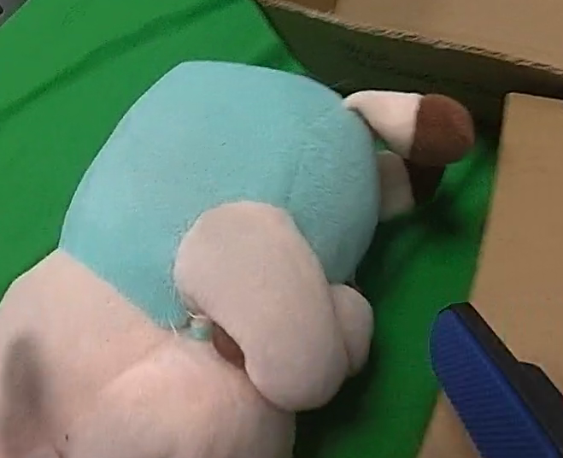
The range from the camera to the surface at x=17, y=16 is 17.3 inches.
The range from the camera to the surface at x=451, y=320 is 4.3 inches.
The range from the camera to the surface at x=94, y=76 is 13.4 inches.
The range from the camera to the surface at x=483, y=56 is 7.1 inches.
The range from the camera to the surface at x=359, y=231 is 6.7 inches.
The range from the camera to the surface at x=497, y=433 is 3.5 inches.
